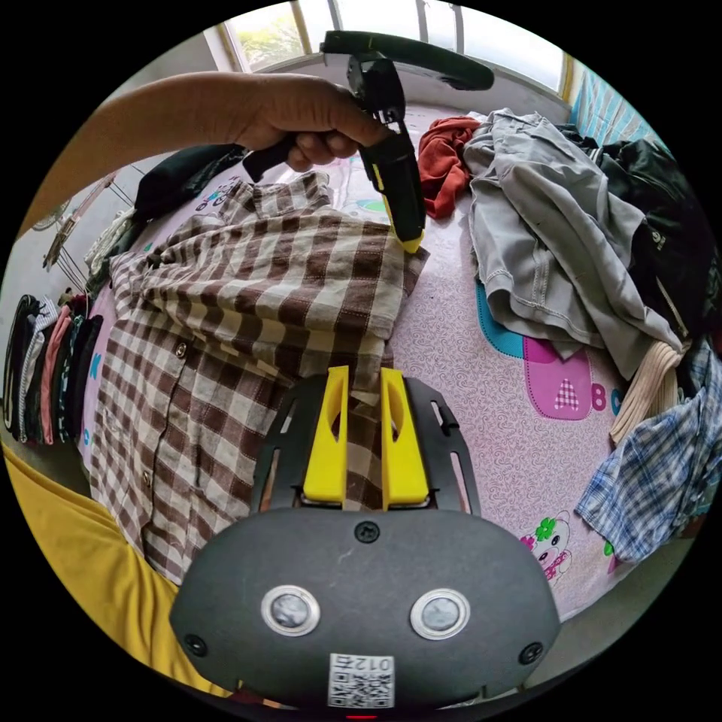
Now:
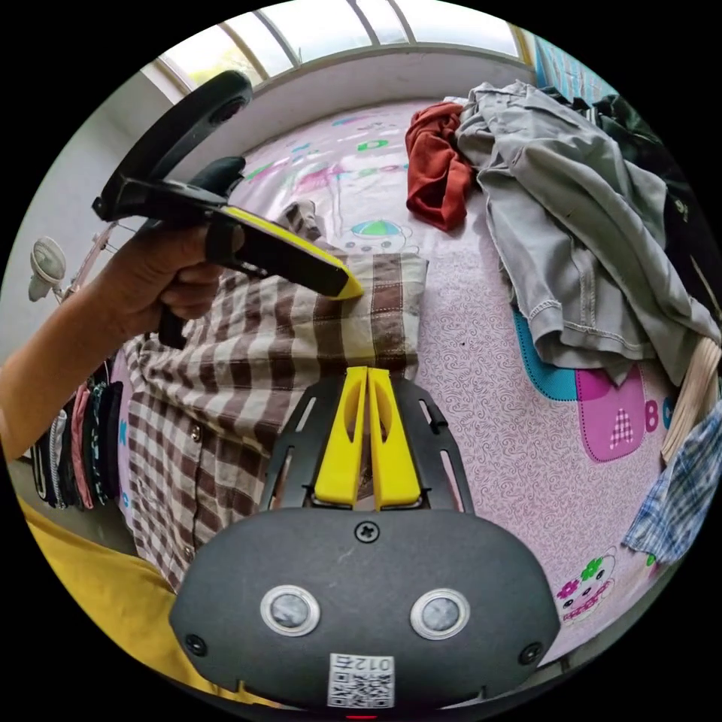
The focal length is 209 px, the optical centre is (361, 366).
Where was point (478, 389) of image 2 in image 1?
[440, 331]
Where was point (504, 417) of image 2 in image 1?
[459, 356]
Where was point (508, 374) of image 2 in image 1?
[465, 325]
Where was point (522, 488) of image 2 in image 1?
[473, 418]
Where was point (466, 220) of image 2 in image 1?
[454, 215]
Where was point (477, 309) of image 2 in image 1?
[447, 276]
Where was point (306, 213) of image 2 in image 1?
[321, 183]
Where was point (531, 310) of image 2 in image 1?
[487, 277]
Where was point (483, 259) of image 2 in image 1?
[460, 244]
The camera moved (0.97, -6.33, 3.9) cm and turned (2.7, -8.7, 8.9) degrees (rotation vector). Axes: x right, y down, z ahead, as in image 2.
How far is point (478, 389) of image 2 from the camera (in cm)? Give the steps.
In image 1: (440, 331)
Lens distortion: too large to triangulate
Depth ≈ 16.5 cm
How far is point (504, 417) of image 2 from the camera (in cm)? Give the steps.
In image 1: (459, 356)
Lens distortion: too large to triangulate
Depth ≈ 15.2 cm
